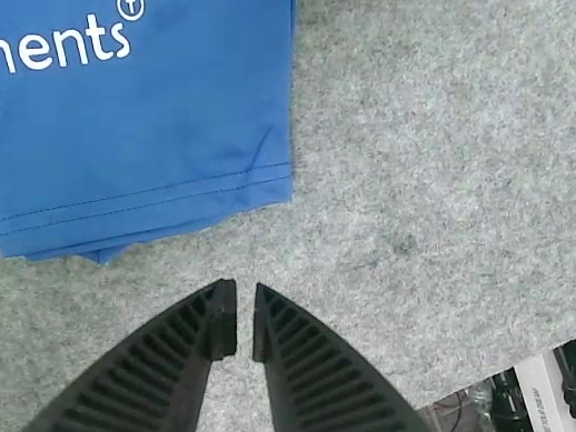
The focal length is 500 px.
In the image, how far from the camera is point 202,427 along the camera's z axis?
0.917 feet

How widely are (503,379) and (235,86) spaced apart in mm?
1153

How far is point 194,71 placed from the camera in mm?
215

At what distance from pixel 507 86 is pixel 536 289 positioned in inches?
4.74

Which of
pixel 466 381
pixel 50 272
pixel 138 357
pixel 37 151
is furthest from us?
pixel 466 381

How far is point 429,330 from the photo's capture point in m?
0.293

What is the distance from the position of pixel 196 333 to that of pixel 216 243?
14.4 cm

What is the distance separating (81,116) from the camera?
0.208 metres

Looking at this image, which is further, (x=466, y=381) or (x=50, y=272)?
(x=466, y=381)

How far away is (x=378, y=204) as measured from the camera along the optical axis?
0.268m

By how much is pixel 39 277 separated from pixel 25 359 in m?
0.045

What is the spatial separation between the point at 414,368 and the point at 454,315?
0.127 feet

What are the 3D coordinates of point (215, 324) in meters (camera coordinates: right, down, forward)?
(-0.017, 0.026, 0.118)

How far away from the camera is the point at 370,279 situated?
0.913ft

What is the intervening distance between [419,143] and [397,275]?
0.074m

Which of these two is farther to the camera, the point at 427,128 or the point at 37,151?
the point at 427,128

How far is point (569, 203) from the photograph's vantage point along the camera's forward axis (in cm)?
28.9

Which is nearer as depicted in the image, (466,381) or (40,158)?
(40,158)

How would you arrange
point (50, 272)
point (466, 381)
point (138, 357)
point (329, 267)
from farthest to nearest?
point (466, 381), point (329, 267), point (50, 272), point (138, 357)

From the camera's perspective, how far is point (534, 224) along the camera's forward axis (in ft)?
0.947

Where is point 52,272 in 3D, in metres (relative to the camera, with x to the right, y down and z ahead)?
(-0.115, 0.028, 0.242)

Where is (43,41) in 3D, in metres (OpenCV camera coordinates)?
(-0.098, -0.070, 0.198)

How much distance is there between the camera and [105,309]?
0.252 meters
